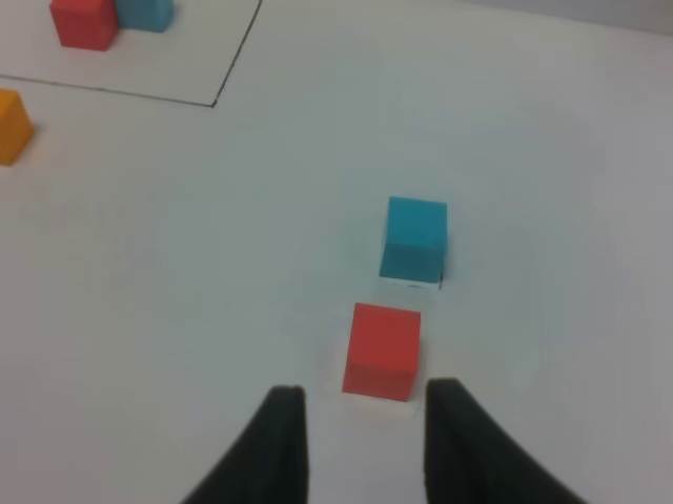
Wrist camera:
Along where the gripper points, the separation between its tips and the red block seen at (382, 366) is 0.193 meters.
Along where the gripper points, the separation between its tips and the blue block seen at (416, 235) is 0.279 meters.
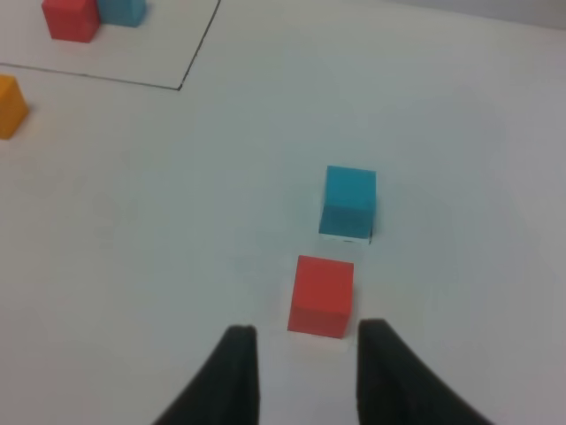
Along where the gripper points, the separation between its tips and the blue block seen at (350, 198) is 0.279 meters.
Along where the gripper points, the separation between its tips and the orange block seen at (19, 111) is 0.376 meters.
